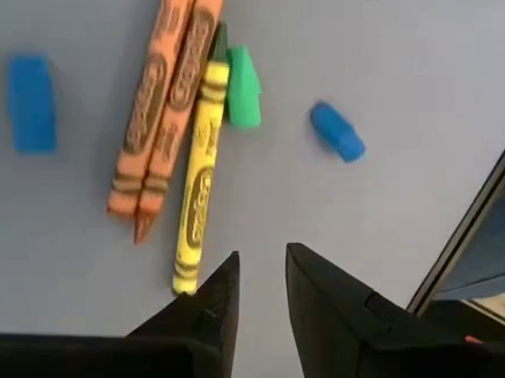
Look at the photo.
At what distance from the camera does the brownish-orange crayon at [141, 140] appear (centimeters)? ~11.0 centimeters
Checking: how far is the green stub at [244, 86] from my camera right now (centimeters)? ~11.4 centimeters
How long is the blue stub at [31, 109], as best you can tell (centimeters)? ~2.5 centimeters
